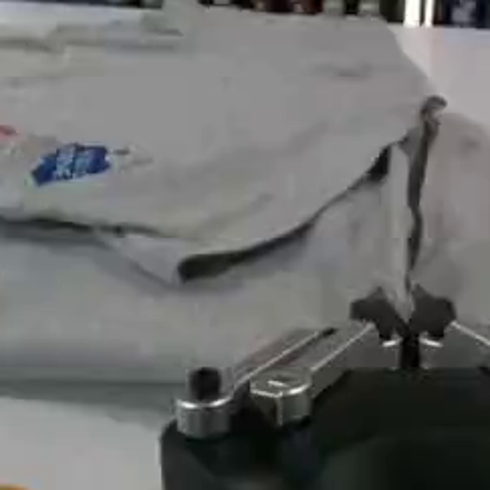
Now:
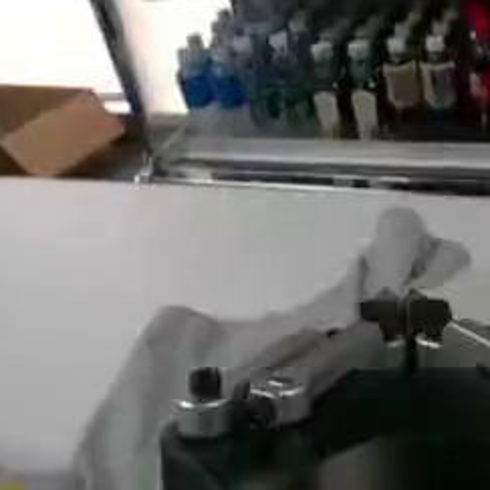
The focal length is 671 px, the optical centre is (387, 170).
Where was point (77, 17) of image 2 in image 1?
out of view
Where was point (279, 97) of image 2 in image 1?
hidden
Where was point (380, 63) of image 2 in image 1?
hidden
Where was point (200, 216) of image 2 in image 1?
[84, 17]
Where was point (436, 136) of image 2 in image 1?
hidden
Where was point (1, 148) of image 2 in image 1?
out of view
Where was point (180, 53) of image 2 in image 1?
out of view
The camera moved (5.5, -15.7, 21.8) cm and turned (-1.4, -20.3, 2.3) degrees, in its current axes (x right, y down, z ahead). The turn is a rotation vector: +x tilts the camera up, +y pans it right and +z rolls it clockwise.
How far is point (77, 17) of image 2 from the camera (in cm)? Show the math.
Same point in image 1: out of view, so can't triangulate
Estimated depth ≈ 214.1 cm
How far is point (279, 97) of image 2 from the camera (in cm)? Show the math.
Same point in image 1: hidden, so can't triangulate
Estimated depth ≈ 125.9 cm
